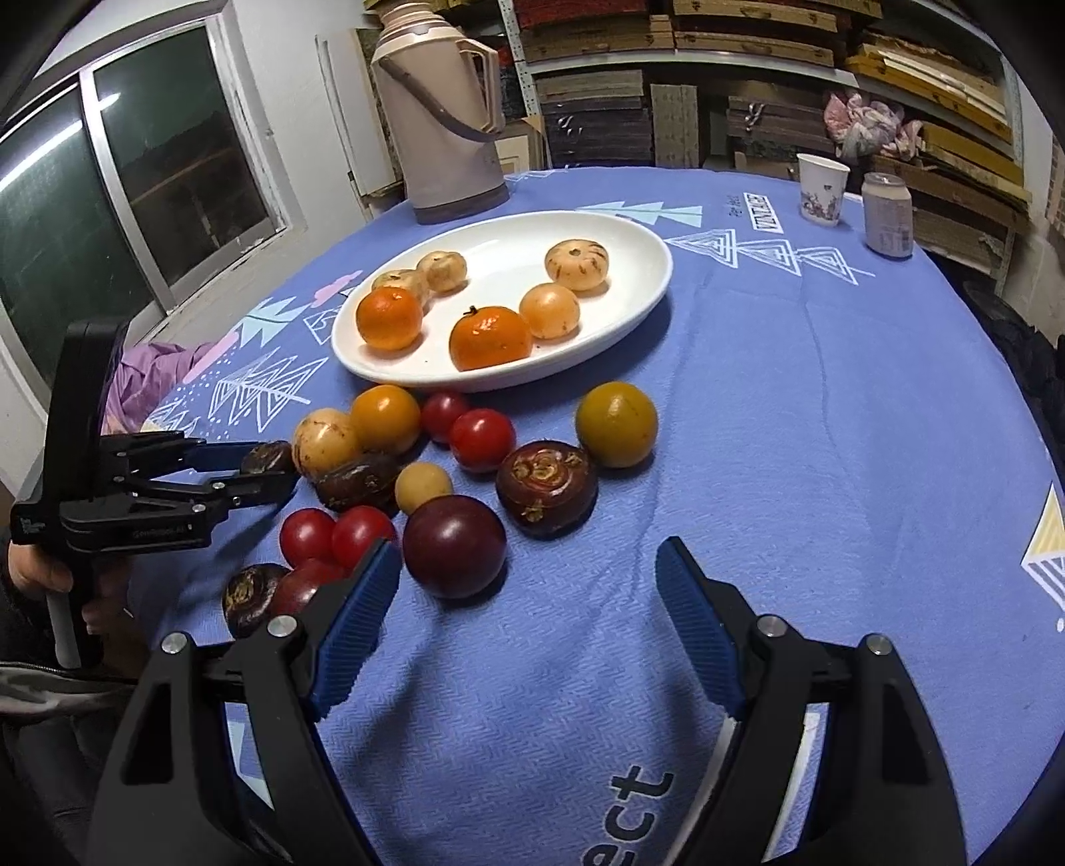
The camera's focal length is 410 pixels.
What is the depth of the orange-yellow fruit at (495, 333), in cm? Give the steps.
Physical size ~ 4.3 cm
Opposite edges: (449, 343), (528, 327)
Size in the image = sqrt((528 - 449)**2 + (343 - 327)**2) = 81 px
Distance from the camera = focal length * physical size / size in the image = 410 * 4.3 / 81 = 21.8 cm
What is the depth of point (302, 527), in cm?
16.2
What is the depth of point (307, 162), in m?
1.12
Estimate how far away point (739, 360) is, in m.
0.22
